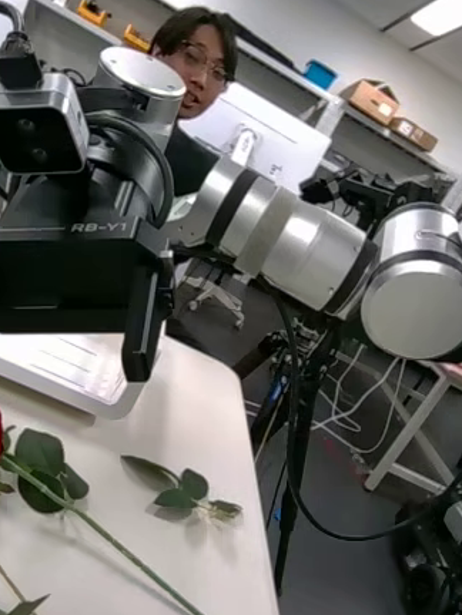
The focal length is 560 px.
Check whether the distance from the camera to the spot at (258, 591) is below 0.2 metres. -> No
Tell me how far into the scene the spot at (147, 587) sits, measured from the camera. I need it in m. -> It's 0.465 metres away.
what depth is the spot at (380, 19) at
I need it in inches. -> About 216.0 inches from the camera.
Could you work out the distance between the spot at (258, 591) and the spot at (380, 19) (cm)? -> Around 595.6 centimetres.
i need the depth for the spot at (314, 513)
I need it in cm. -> Depth: 223.2 centimetres.
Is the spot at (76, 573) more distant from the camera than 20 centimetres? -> Yes
